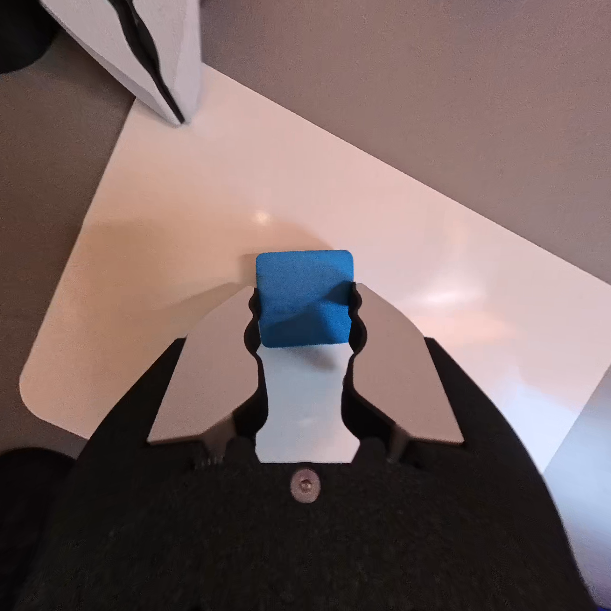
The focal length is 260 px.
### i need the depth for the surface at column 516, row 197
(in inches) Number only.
6

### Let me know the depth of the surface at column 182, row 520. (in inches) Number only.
2

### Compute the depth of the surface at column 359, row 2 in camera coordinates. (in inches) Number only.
6

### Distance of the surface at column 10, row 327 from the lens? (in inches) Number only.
6

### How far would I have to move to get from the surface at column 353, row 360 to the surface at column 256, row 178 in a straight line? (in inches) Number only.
5

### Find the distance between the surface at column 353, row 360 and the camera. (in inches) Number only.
3

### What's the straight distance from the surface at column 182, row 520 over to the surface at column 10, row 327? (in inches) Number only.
8

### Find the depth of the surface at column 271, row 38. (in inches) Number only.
6

